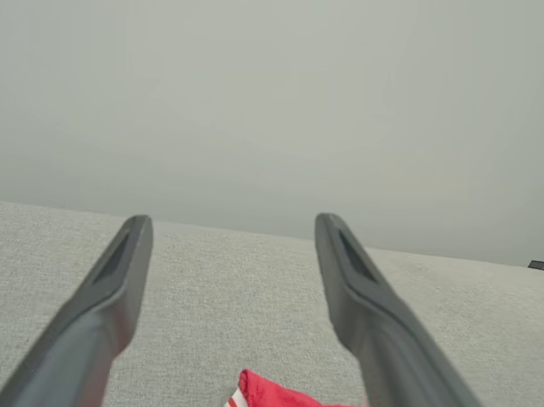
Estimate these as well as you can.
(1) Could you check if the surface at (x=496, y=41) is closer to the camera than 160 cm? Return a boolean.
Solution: True
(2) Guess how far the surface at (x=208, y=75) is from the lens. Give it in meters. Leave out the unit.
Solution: 0.625
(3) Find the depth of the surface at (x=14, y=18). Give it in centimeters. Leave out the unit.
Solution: 54.2
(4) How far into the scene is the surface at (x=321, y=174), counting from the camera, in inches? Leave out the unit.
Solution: 28.9
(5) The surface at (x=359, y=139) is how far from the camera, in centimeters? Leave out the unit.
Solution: 71.4
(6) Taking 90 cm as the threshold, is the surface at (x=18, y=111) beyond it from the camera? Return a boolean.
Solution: False
